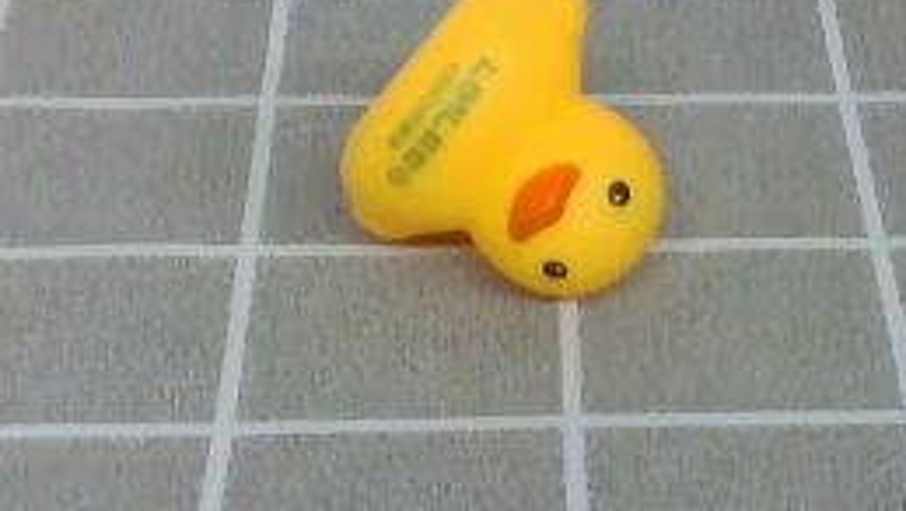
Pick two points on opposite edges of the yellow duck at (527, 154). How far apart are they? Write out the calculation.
Real span ≈ 4.4 cm
Opposite edges: (410, 56), (644, 251)
Span in pixels = √((644 − 410)² + (251 − 56)²) = 305 px
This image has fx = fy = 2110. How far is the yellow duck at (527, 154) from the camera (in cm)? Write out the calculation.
Distance from the camera = focal length × real span ÷ span in pixels = 2110 × 4.4 ÷ 305 = 30.4 cm
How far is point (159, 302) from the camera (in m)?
0.318
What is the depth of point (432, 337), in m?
0.313
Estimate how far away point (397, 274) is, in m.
0.324
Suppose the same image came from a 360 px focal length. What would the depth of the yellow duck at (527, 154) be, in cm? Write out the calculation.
Distance from the camera = focal length × real span ÷ span in pixels = 360 × 4.4 ÷ 305 = 5.2 cm
